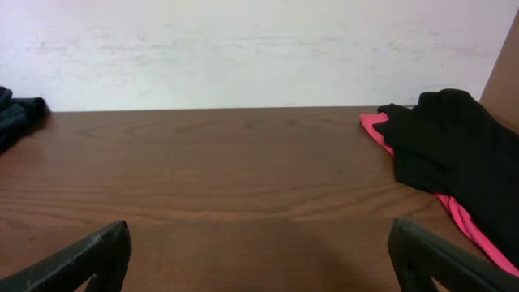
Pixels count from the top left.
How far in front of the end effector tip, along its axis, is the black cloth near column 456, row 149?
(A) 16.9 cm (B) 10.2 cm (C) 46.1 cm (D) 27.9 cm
(D) 27.9 cm
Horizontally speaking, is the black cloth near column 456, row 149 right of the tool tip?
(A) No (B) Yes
(B) Yes
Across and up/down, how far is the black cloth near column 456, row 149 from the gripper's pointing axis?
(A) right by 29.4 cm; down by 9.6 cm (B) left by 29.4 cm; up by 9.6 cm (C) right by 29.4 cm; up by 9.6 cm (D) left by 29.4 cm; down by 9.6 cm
(A) right by 29.4 cm; down by 9.6 cm
